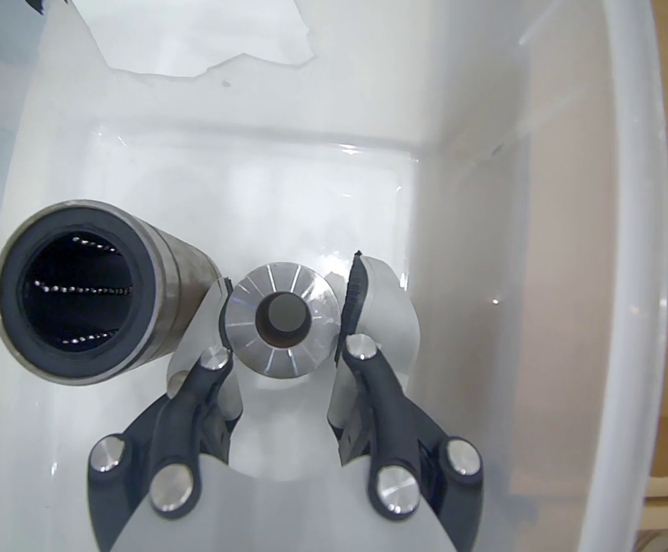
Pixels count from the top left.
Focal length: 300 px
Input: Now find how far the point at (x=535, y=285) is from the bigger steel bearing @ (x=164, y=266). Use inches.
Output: 3.9
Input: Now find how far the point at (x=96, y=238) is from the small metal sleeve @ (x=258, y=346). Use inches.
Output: 2.3
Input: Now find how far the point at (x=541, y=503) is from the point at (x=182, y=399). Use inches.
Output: 3.5
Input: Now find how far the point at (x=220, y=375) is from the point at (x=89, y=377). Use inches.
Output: 1.4
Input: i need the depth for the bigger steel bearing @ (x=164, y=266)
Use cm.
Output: 7.9
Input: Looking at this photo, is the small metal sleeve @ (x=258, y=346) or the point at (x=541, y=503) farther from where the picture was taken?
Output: small metal sleeve @ (x=258, y=346)
